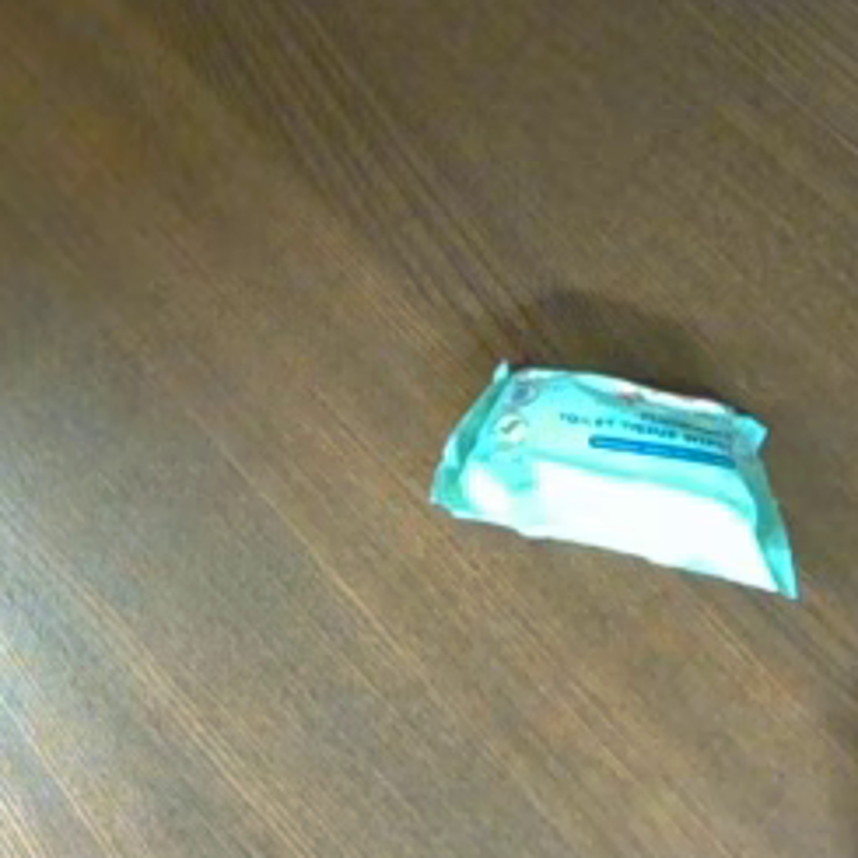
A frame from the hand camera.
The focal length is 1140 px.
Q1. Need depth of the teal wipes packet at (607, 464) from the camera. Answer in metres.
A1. Somewhere near 0.390 m.

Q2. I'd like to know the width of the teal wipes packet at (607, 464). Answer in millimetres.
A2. 57 mm or so.

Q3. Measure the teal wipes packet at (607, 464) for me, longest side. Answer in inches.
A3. Somewhere around 4.4 in.

